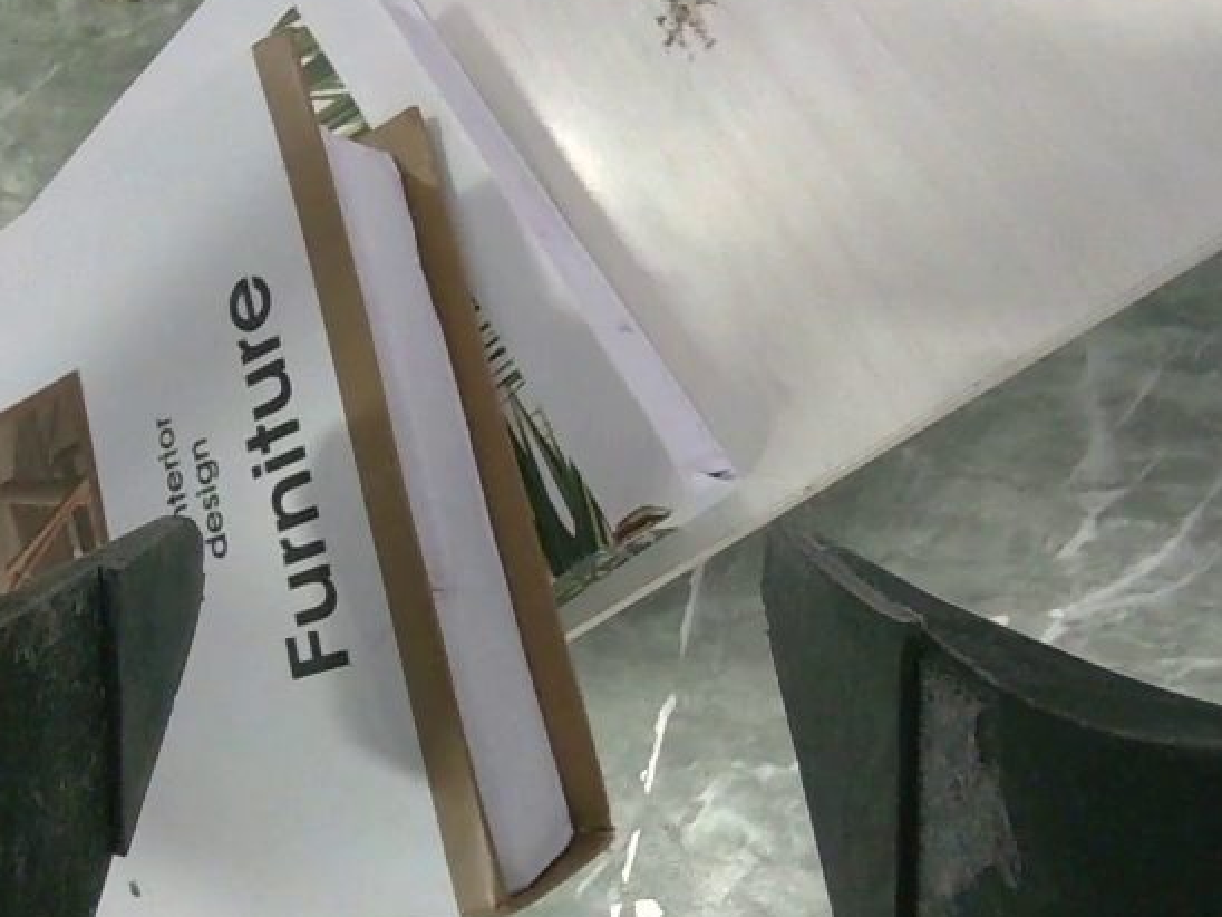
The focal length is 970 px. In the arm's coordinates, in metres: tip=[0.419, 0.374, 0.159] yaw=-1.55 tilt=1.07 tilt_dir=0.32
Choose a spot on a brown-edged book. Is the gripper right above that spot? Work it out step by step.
Brown-edged book: pixel (447, 543)
Spot straight below the gripper: (594, 547)
Error right in the image ≈ -0.013 m
Error up in the image ≈ 0.000 m
Image right, in the arm's axes = (cos(yaw), sin(yaw)) = (cos(-1.55), sin(-1.55)) = (0.021, -1.000)
Image up, in the arm's axes = (-sin(yaw), cos(yaw)) = (1.000, 0.021)
Move = error right × image right + error up × image up = -0.013 × (0.021, -1.000) + 0.000 × (1.000, 0.021) = (0.000, 0.013) m
New position = tip + move = (0.419, 0.374) + (0.000, 0.013) = (0.419, 0.387) m
Distance to move = √(0.000² + 0.013²) = 0.013 m
Lined up (within 0.02 m)? 0.013 < 0.02, so yes
